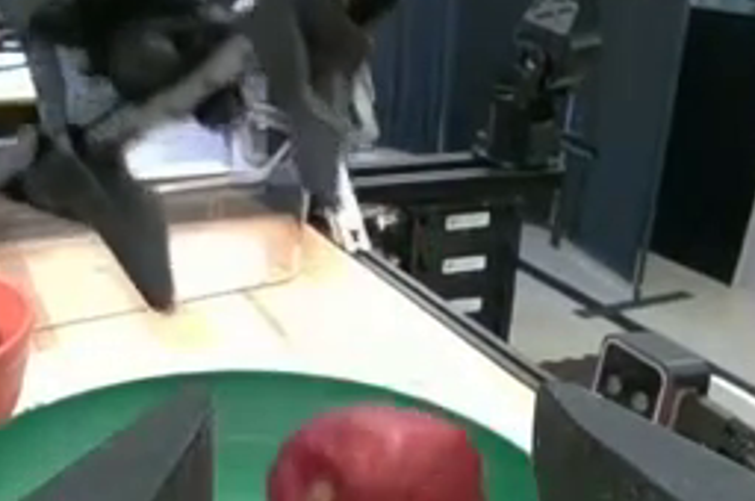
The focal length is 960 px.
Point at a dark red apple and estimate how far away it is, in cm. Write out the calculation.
Location: (373, 487)
Edge pixels: (266, 493), (482, 493)
Apparent size = 482 - 266 = 216 px
True size: about 8.0 cm
Depth = focal length * true size / apparent size = 960 * 8.0 / 216 = 35.6 cm
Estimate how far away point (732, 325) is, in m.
2.78
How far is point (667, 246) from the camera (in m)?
3.24
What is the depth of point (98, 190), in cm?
37.9
